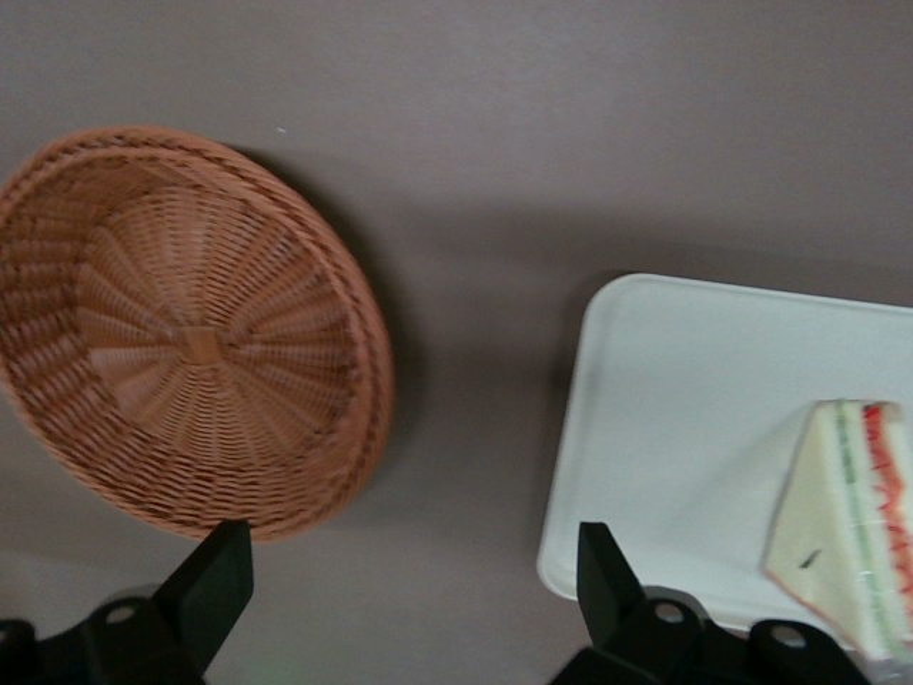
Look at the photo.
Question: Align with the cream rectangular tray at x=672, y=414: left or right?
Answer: right

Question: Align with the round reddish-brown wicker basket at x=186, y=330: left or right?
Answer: left

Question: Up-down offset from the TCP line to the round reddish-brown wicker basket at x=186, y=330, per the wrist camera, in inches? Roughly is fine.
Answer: up: 1 inch

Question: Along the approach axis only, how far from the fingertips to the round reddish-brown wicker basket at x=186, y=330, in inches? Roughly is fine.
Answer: ~10 inches

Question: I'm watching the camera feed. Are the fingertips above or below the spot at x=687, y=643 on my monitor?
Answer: above

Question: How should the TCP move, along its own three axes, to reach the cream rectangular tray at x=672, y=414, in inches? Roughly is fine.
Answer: right: 6 inches, down: 1 inch, forward: 9 inches

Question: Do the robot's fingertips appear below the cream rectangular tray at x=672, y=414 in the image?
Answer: yes

